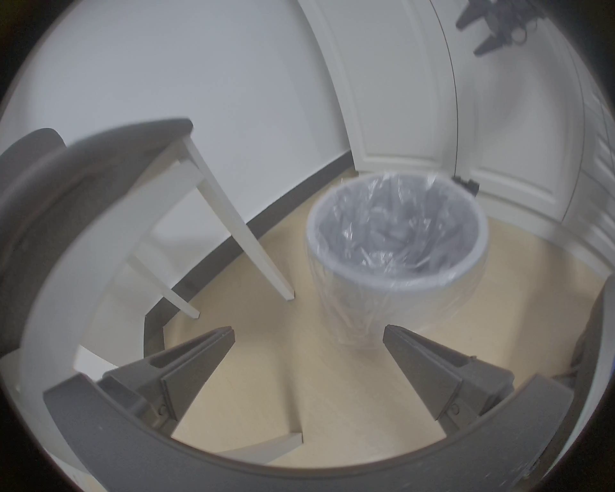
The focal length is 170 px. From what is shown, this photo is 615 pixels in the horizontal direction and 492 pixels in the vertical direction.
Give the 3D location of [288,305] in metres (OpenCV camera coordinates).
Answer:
(-0.050, 0.156, 0.420)

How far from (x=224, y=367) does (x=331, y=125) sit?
107.4cm

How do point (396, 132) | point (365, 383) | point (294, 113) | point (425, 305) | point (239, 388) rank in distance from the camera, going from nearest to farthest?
point (425, 305), point (365, 383), point (239, 388), point (396, 132), point (294, 113)

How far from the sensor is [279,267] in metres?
0.530

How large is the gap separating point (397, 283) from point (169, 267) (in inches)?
26.40

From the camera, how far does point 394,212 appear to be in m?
0.279

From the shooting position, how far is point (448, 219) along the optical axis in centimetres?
18.3

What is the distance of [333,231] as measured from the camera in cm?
26.4

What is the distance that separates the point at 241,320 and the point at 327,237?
0.366 meters

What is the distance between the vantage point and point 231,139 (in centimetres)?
48.5

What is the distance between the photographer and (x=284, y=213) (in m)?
0.744

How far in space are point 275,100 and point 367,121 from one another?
1.214 feet

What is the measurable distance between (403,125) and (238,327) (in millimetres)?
782

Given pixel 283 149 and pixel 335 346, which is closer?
pixel 335 346

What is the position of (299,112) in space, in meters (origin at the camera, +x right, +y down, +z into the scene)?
(-0.034, -0.585, 0.606)

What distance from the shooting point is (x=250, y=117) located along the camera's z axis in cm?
49.4

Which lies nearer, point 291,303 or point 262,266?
point 262,266

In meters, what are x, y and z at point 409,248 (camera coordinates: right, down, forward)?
(0.187, 0.005, 0.273)

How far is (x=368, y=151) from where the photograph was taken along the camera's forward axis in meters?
0.569

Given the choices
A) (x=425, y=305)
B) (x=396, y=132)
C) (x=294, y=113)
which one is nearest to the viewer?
(x=425, y=305)

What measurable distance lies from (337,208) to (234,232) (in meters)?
0.184

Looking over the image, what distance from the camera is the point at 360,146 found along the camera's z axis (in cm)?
57.3
